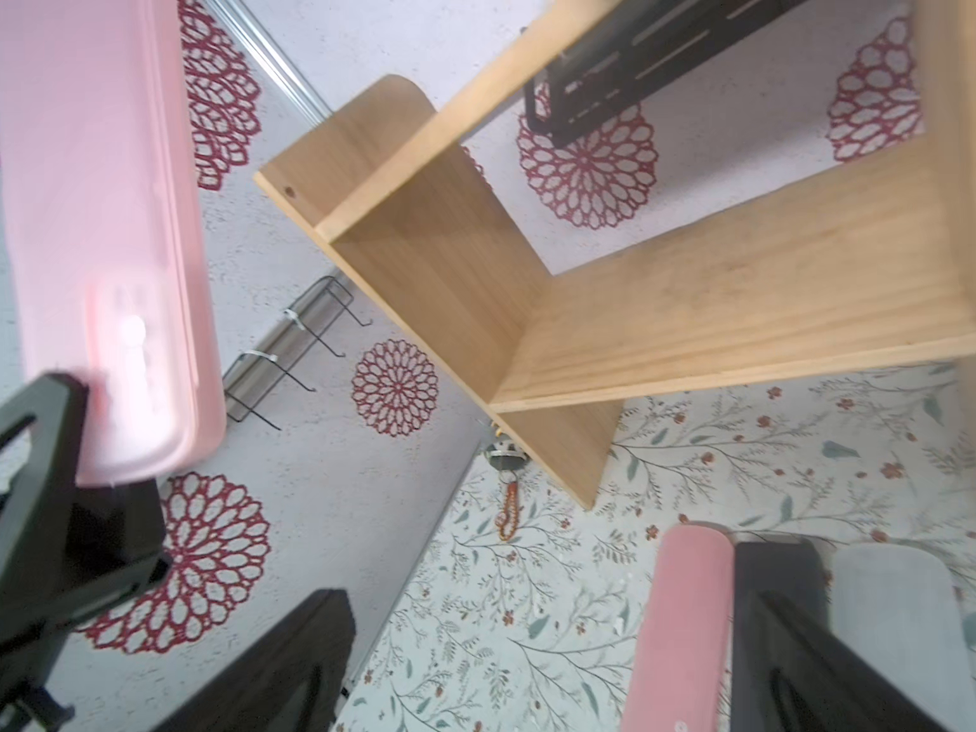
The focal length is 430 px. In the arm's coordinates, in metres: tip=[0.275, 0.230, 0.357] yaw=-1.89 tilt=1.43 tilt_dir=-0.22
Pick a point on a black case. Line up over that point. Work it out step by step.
Black case: pixel (773, 573)
Where the gripper would land: below the picture
Offset right in the picture ≈ 0.015 m
Offset up in the picture ≈ 0.160 m
Picture right, in the arm's axes = (cos(yaw), sin(yaw)) = (cos(-1.89), sin(-1.89)) = (-0.314, -0.949)
Picture up, in the arm's axes = (-sin(yaw), cos(yaw)) = (0.949, -0.314)
Move = offset right * picture right + offset up * picture up = 0.015 * (-0.314, -0.949) + 0.160 * (0.949, -0.314) = (0.147, -0.064) m
New position = tip + move = (0.275, 0.230) + (0.147, -0.064) = (0.422, 0.166) m
Length of the move = sqrt(0.147^2 + (-0.064)^2) = 0.160 m
Lined up before the move (within 0.02 m)? 0.160 >= 0.02, so no
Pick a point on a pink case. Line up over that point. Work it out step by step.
Pink case: pixel (674, 627)
Where the gripper would land: below the picture
Offset right in the picture ≈ -0.088 m
Offset up in the picture ≈ 0.147 m
Picture right, in the arm's axes = (cos(yaw), sin(yaw)) = (cos(-1.89), sin(-1.89)) = (-0.314, -0.949)
Picture up, in the arm's axes = (-sin(yaw), cos(yaw)) = (0.949, -0.314)
Move = offset right * picture right + offset up * picture up = -0.088 * (-0.314, -0.949) + 0.147 * (0.949, -0.314) = (0.167, 0.037) m
New position = tip + move = (0.275, 0.230) + (0.167, 0.037) = (0.442, 0.267) m
Length of the move = sqrt(0.167^2 + 0.037^2) = 0.171 m
Lined up before the move (within 0.02 m)? 0.171 >= 0.02, so no
